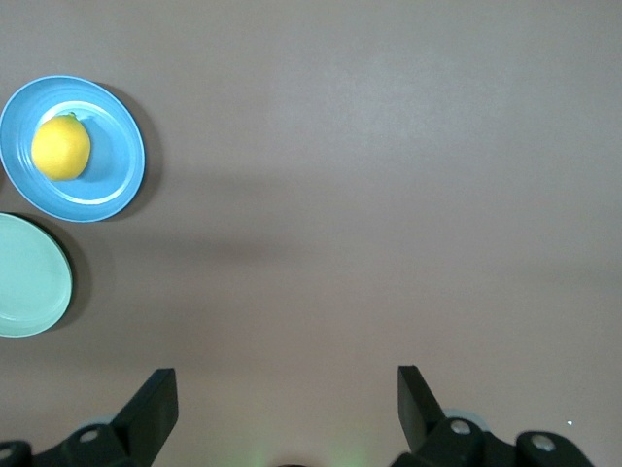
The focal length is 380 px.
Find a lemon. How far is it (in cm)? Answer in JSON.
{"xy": [61, 148], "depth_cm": 47.6}
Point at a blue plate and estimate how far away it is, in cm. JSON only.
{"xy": [118, 186], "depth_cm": 54.1}
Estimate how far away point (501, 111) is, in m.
0.52
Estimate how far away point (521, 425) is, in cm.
64.8
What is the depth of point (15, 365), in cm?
62.2
